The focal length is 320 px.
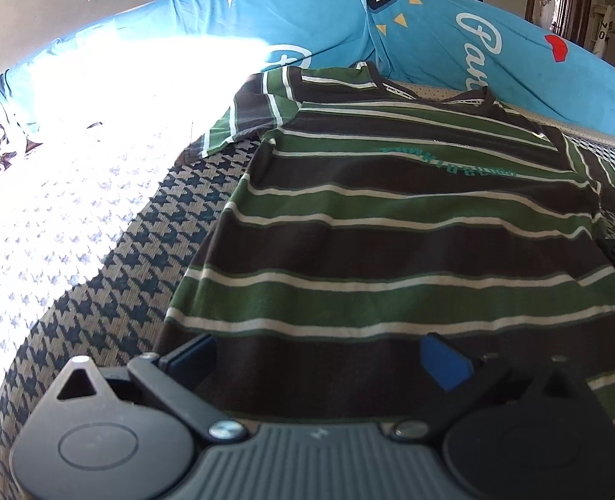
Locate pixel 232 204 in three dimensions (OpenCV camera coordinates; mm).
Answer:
(-52, -32, 215)

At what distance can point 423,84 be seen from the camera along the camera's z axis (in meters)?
0.386

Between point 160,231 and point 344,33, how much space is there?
1.154 feet

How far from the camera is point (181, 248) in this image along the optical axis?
0.211 meters

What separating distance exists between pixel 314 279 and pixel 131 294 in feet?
0.394

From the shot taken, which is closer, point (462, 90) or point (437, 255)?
point (437, 255)

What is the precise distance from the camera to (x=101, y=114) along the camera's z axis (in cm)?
37.9

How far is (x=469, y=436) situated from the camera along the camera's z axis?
0.051m

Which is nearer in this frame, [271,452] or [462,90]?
[271,452]

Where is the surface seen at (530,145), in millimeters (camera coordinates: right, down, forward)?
(273, -133, 301)

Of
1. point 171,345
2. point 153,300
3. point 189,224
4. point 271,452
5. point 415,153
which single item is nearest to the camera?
point 271,452

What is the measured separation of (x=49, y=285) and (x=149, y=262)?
0.096 meters

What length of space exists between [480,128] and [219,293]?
0.337 meters

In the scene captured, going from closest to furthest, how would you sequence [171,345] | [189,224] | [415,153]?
[171,345], [189,224], [415,153]

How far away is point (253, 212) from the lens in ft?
0.730

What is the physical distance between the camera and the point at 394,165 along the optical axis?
260mm

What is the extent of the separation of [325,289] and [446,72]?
0.394 m

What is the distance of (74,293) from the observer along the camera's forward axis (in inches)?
7.16

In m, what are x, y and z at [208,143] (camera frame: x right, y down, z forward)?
(-0.102, -0.109, 0.298)

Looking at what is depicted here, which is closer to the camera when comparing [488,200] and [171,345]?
[171,345]

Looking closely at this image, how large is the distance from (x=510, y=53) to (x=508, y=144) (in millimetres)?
214

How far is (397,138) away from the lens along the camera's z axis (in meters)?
0.291

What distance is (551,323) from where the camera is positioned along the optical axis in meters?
0.151
